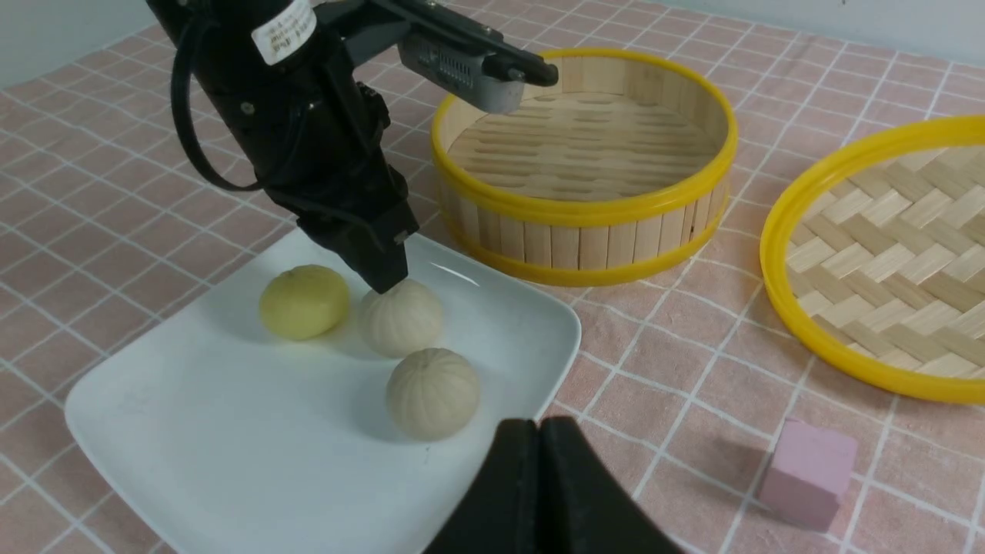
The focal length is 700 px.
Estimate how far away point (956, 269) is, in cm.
43.8
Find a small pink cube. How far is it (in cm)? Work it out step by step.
Position in the image: (809, 474)
Edge pixels: (792, 521), (825, 429)
Size in the image = sqrt((825 - 792)**2 + (521 - 429)**2) = 98 px
Physical size ~ 4.8 cm
Depth = focal length * physical size / size in the image = 700 * 4.8 / 98 = 34.3 cm
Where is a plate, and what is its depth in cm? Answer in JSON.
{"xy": [237, 435], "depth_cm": 40.4}
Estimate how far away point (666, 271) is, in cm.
48.4
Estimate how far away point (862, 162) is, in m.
0.49
